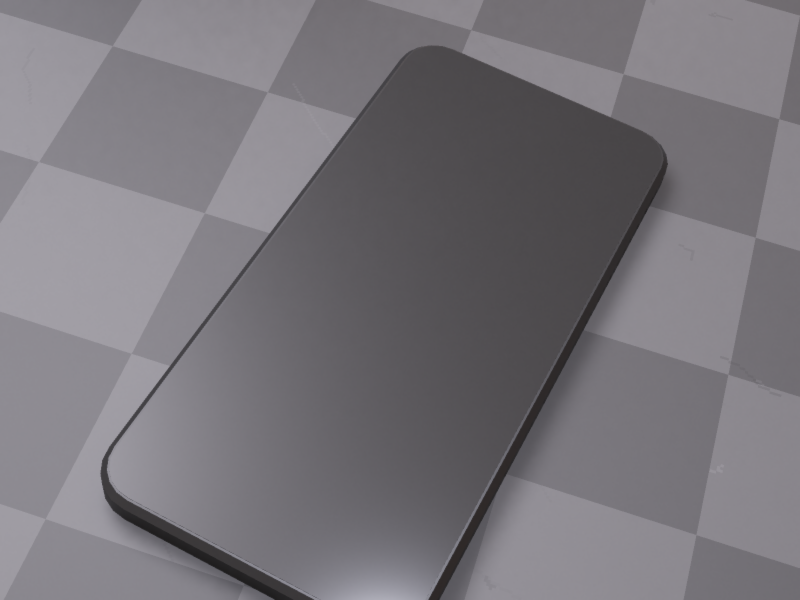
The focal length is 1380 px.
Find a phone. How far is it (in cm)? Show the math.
Position in the image: (389, 339)
Endpoints: (253, 255), (540, 409)
Apparent size = sqrt((540 - 253)**2 + (409 - 255)**2) = 326 px
Physical size ~ 7.7 cm
Distance from the camera = focal length * physical size / apparent size = 1380 * 7.7 / 326 = 32.6 cm
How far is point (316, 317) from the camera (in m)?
0.317
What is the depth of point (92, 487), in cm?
29.6
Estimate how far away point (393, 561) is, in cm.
28.4
